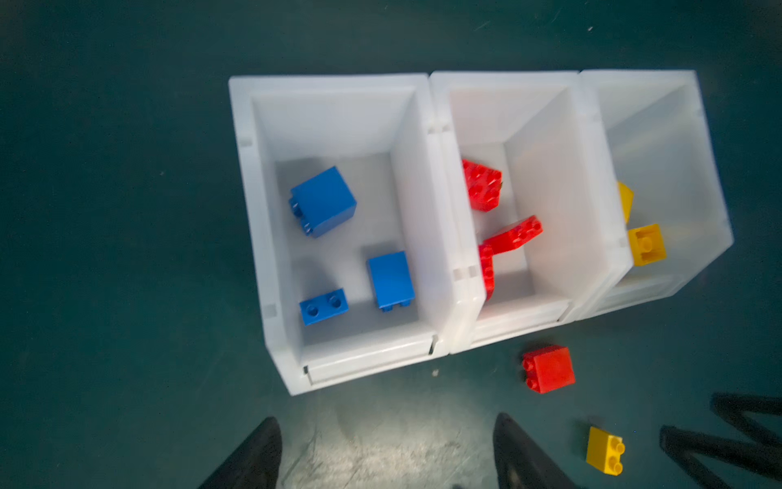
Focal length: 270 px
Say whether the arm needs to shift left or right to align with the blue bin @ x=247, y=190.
Left.
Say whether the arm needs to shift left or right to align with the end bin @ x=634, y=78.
Right.
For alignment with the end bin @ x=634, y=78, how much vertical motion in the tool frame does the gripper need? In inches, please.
Up: 4 inches.
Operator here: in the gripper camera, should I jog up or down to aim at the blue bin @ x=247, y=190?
Up.
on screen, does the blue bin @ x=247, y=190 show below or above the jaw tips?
Above.
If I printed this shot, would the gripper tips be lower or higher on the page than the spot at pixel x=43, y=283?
Lower.
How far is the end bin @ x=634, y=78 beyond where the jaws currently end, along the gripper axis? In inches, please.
7 inches.
